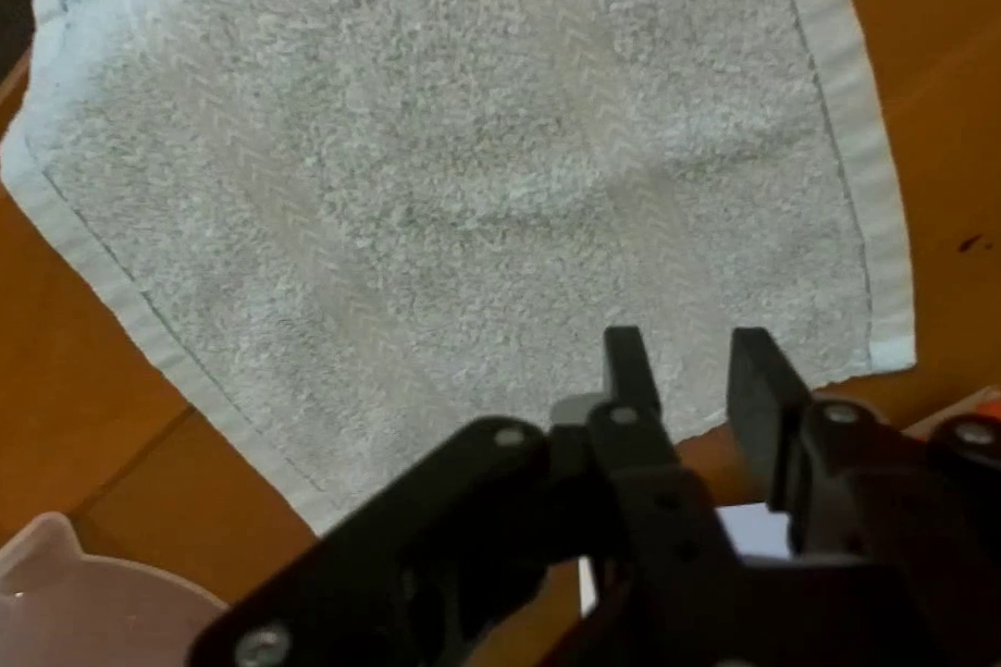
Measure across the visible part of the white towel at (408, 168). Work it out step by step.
Actual span ≈ 24.1 cm
Edges: (61, 255), (866, 55)
Span in pixels = sqrt((866 - 61)^2 + (255 - 55)^2) = 829 px
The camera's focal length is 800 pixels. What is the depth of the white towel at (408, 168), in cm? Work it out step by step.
Distance from the camera = focal length * actual span / span in pixels = 800 * 24.1 / 829 = 23.3 cm
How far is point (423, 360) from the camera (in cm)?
26.6
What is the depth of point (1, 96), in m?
0.337
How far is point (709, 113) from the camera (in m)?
0.226
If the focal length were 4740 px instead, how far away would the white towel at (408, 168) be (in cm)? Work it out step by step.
Distance from the camera = focal length * actual span / span in pixels = 4740 * 24.1 / 829 = 137.8 cm
